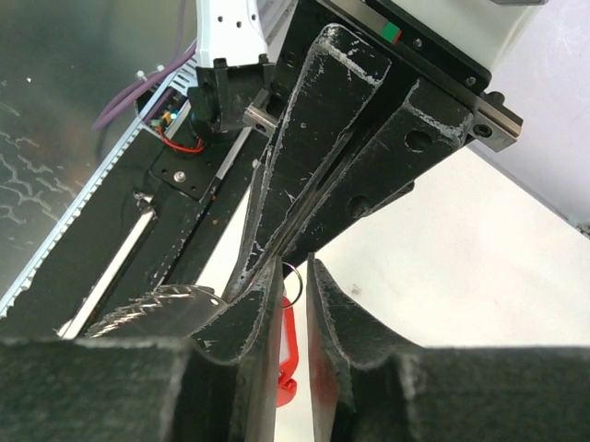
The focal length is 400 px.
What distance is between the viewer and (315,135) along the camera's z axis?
125 mm

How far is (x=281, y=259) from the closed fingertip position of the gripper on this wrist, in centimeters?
0.6

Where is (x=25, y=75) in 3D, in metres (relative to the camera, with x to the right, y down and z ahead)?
(-0.309, -0.167, 0.453)

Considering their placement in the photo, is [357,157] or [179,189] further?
[179,189]

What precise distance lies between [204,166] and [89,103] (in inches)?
5.97

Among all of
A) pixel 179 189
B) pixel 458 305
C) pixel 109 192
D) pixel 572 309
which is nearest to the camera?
pixel 109 192

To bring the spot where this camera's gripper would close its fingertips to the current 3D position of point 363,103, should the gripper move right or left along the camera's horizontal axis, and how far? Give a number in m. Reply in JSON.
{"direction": "right", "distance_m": 0.020}

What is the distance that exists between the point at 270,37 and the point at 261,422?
0.595 metres

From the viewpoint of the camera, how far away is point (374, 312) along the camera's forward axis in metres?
0.563

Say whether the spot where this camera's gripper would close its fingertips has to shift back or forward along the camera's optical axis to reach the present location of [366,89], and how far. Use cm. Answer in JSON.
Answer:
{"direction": "back", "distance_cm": 4.1}

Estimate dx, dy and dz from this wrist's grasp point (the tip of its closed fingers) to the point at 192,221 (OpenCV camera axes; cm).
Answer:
(-12.6, -1.6, 34.2)

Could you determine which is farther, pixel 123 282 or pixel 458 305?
pixel 458 305

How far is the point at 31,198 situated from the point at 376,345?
46.7 centimetres

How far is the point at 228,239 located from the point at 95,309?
17.0 cm

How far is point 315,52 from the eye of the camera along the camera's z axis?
0.107m

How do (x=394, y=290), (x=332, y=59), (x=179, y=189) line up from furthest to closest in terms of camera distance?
(x=394, y=290) > (x=179, y=189) > (x=332, y=59)

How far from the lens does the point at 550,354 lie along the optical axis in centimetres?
3.3

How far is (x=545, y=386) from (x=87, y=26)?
0.599 meters

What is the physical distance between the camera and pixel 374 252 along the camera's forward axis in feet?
1.926

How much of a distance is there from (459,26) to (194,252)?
42.8 cm

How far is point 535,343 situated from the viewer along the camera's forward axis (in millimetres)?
670

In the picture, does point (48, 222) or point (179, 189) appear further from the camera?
point (179, 189)

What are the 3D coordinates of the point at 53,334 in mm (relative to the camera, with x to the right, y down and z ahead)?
(-249, 117, 407)

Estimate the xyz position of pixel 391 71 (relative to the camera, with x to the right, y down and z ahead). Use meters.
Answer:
(0.027, -0.042, 0.112)

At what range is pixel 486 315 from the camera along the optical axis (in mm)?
642

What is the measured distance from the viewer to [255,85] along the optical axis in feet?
1.342

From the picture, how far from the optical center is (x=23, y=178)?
1.407 feet
